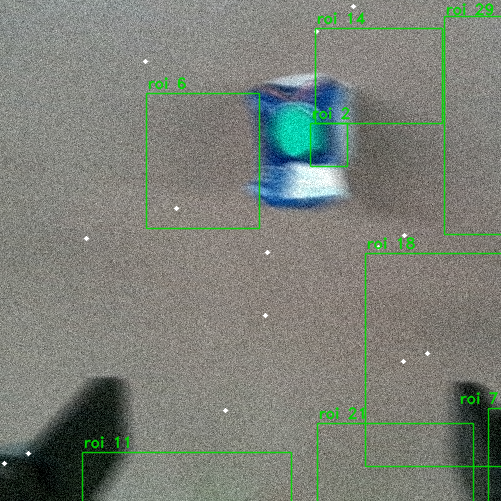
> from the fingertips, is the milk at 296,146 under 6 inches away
nope
